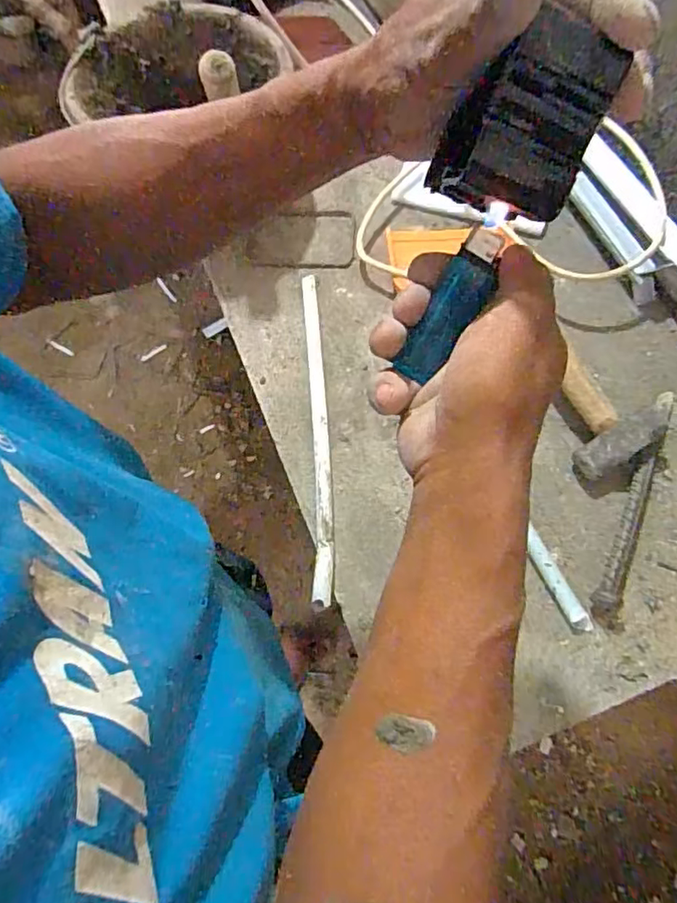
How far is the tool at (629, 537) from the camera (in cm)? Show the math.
Opposite edges: (650, 451), (605, 627)
Actual size across the line of sight ~ 18.1 cm
Size in pixels = sqrt((650 - 605)**2 + (627 - 451)**2) = 182 px
Focal length ~ 570 px
Distance from the camera = focal length * actual size / size in pixels = 570 * 18.1 / 182 = 56.7 cm
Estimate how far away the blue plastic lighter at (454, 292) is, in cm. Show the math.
Opposite edges: (498, 229), (405, 381)
Actual size across the line of sight ~ 9.0 cm
Size in pixels = sqrt((498 - 405)**2 + (381 - 229)**2) = 178 px
Distance from the camera = focal length * actual size / size in pixels = 570 * 9.0 / 178 = 28.8 cm
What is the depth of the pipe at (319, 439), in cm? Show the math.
Opposite edges: (313, 275), (323, 606)
Actual size across the line of sight ~ 37.0 cm
Size in pixels = sqrt((323 - 313)**2 + (606 - 275)**2) = 331 px
Distance from the camera = focal length * actual size / size in pixels = 570 * 37.0 / 331 = 63.7 cm
